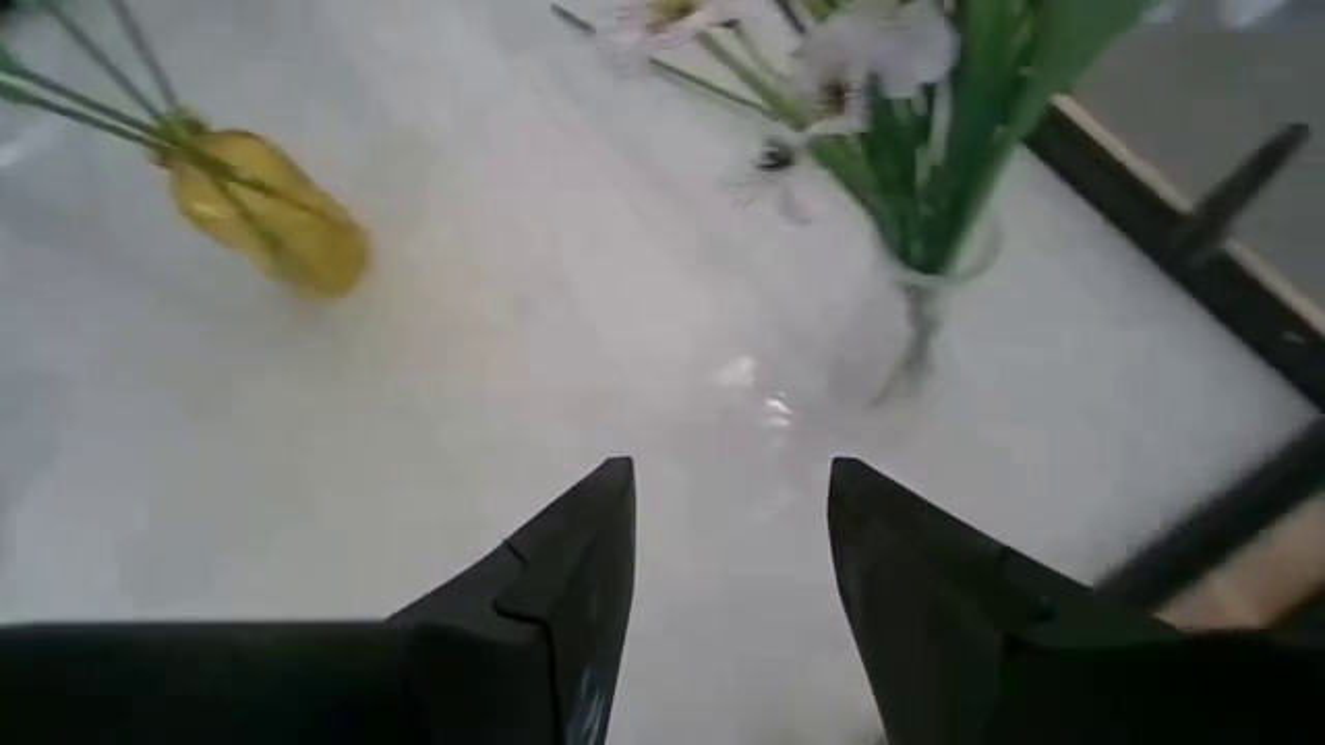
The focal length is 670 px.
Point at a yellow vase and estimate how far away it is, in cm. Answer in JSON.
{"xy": [282, 224], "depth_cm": 38.5}
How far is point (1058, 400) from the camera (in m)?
0.337
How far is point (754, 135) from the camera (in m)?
0.424
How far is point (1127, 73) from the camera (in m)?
0.392
